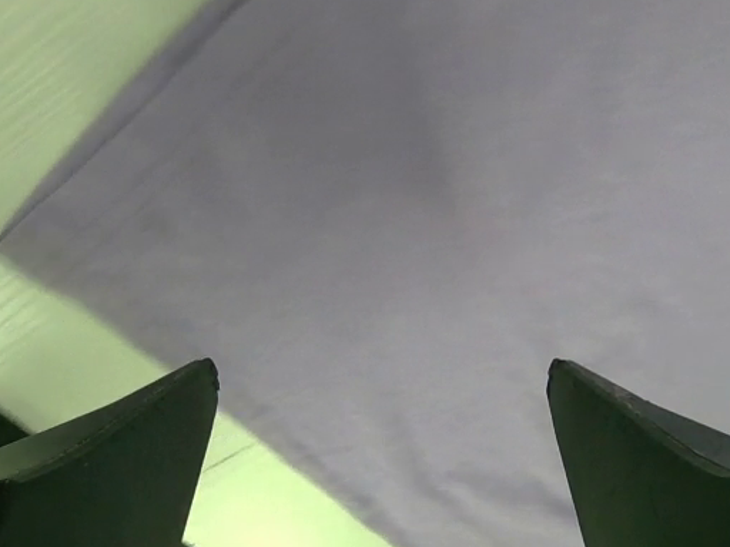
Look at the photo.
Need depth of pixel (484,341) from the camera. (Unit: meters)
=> About 0.224 meters
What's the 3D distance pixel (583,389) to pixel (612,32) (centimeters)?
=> About 12.5 centimeters
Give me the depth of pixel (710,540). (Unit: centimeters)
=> About 7.0 centimeters
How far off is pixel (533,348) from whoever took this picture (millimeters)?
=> About 230 millimeters
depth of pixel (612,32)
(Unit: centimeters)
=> About 18.1 centimeters
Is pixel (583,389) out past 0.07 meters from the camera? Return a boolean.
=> True
